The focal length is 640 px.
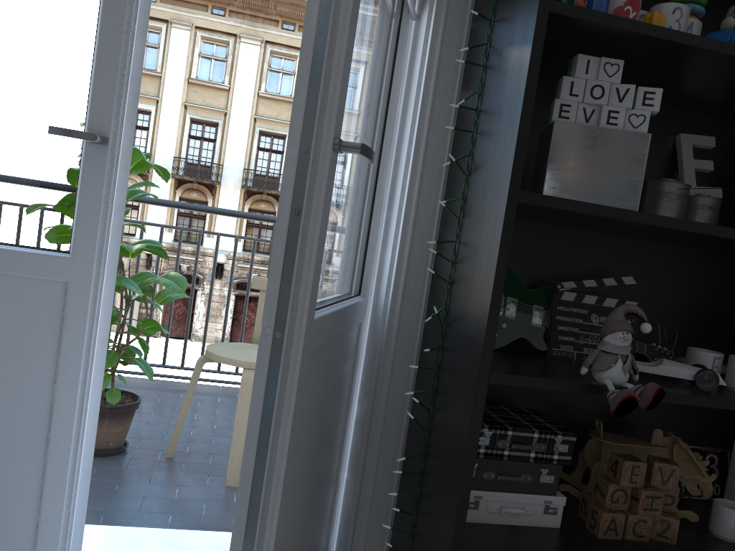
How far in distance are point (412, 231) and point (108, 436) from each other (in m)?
1.58

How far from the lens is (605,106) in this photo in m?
1.11

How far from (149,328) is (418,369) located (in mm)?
1322

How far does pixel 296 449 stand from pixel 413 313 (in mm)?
475

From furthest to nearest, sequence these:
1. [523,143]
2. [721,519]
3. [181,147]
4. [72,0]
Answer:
[181,147] > [72,0] > [721,519] > [523,143]

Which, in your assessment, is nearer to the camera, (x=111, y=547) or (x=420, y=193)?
(x=420, y=193)

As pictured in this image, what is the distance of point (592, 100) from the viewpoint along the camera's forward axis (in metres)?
1.11

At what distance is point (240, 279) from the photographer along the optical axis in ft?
76.4

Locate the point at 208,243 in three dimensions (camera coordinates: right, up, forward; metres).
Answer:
(-5.75, 1.34, 23.02)

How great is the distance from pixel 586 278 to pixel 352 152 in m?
0.74

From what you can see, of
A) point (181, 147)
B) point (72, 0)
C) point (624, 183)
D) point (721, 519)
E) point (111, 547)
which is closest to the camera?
point (624, 183)

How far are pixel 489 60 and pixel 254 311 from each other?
903 inches

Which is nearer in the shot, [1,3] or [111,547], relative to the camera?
[1,3]

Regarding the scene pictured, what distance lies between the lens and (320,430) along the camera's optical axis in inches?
47.3

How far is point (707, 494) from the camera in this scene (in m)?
1.37

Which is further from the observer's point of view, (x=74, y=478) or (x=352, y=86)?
(x=74, y=478)

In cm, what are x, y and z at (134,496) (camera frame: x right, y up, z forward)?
(-76, -70, 206)

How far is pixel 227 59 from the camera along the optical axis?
2267cm

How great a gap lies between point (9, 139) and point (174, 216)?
22.4m

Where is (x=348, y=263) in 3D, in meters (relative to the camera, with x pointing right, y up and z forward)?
(-0.04, 0.03, 1.27)

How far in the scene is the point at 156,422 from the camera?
2820 millimetres

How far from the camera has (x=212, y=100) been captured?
22.7m

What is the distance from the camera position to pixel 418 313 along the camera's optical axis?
1395 mm
